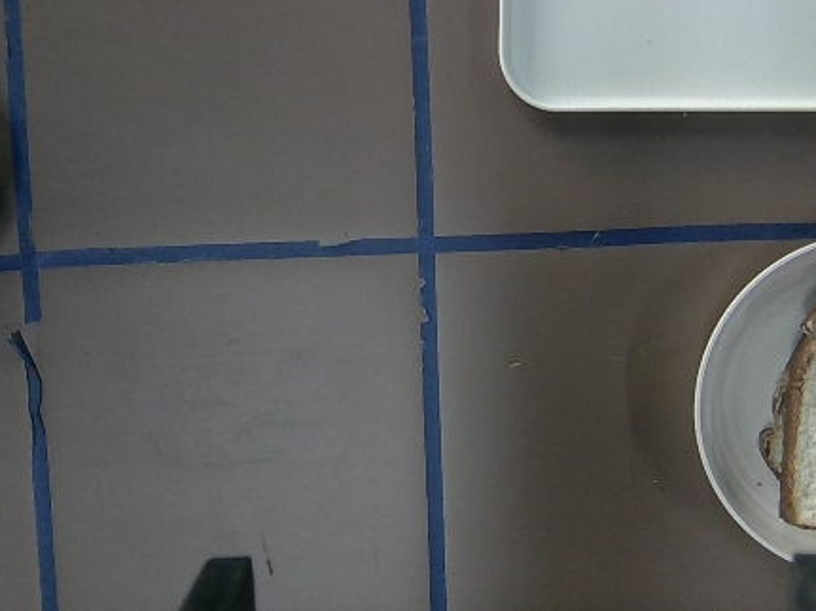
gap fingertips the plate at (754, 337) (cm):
39.3
